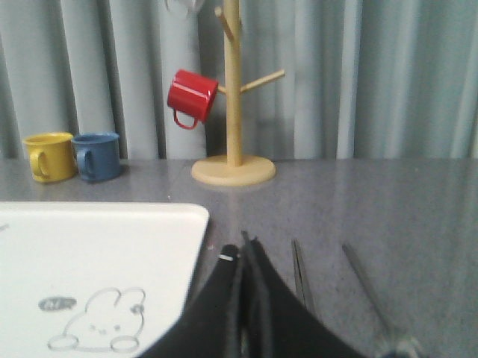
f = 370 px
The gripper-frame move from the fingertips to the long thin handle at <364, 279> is 114 mm to the right, 144 mm down and 189 mm forward.
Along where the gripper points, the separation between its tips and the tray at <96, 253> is 234 mm.
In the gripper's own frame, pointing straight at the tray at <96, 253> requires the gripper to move down.
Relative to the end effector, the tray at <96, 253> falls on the left.
